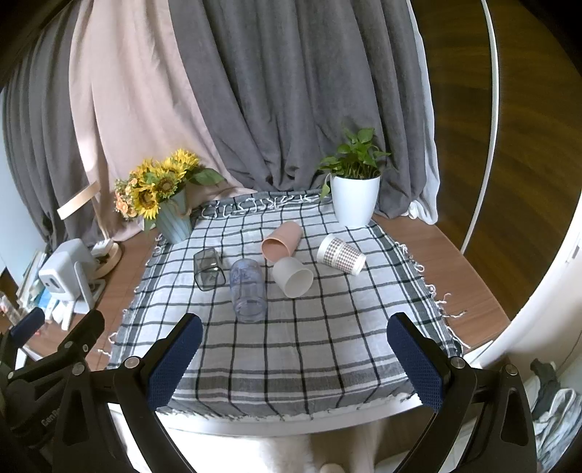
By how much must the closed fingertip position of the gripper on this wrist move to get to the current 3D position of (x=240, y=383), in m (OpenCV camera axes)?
(-0.089, 0.181, 0.184)

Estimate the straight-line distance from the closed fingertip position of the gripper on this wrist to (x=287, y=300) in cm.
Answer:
32.5

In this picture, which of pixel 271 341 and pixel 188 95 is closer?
pixel 271 341

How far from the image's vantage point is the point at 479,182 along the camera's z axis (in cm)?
39.1

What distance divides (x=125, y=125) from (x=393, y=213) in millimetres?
910

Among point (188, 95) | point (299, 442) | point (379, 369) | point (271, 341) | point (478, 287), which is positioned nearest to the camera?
point (379, 369)

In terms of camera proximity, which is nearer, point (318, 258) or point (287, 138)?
point (318, 258)

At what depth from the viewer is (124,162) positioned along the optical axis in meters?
0.55

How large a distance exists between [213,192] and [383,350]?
0.69 m

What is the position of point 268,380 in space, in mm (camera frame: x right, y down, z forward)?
(-41, 210, 315)

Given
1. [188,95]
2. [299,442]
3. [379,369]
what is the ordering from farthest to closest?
[299,442] → [188,95] → [379,369]

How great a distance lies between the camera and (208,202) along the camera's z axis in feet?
2.42

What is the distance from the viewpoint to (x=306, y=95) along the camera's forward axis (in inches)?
20.05

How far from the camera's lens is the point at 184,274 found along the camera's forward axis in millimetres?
529

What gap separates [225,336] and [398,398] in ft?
1.17

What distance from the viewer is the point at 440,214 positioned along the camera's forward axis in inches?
22.93

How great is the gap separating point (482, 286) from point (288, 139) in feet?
2.21

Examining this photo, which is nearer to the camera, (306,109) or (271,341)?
(271,341)

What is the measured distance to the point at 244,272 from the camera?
0.42m

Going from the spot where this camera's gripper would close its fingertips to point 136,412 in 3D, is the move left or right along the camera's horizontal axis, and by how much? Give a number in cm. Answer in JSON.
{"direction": "left", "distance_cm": 4.8}

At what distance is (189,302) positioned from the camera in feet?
1.50

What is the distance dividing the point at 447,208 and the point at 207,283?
2.264 ft

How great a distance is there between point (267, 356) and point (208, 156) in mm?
618

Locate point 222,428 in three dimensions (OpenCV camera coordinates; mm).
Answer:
(-166, 410, 375)

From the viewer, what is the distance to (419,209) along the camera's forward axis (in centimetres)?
63.6

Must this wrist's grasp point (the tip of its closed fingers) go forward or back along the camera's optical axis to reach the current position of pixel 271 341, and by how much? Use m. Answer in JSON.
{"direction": "forward", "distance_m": 0.245}

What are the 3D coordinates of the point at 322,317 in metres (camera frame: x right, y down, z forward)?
(0.054, 0.126, 0.408)
